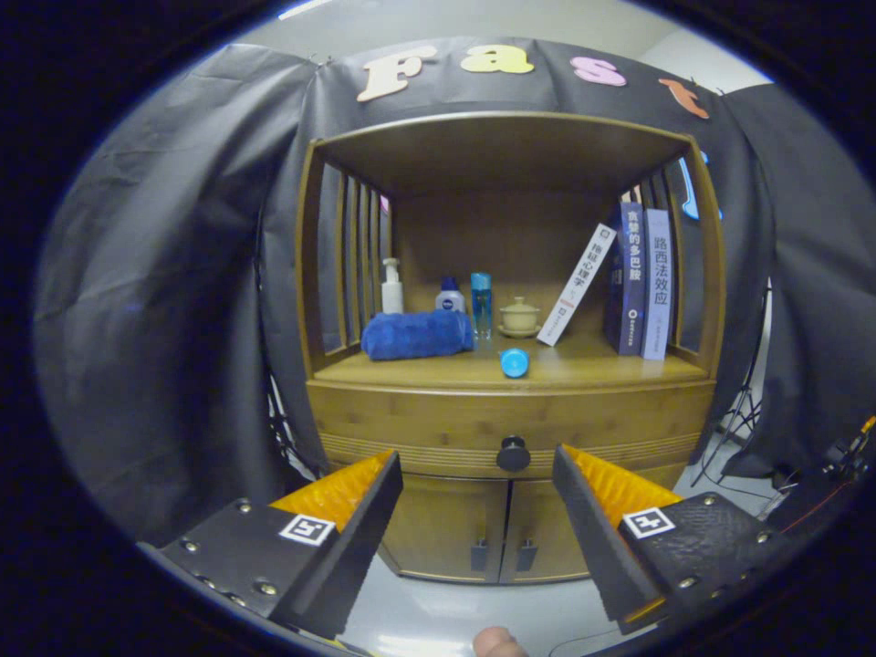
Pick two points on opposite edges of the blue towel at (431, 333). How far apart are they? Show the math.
Real size ~ 16.9 cm
Endpoints: (362, 338), (473, 331)
Apparent size = sqrt((473 - 362)**2 + (338 - 331)**2) = 111 px
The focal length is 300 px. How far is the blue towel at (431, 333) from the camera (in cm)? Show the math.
Depth = focal length * real size / apparent size = 300 * 16.9 / 111 = 45.7 cm
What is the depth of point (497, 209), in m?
0.61
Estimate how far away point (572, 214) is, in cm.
59.9
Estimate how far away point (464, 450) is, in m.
0.34
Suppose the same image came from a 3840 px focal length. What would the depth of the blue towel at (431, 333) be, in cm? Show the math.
Depth = focal length * real size / apparent size = 3840 * 16.9 / 111 = 584.6 cm
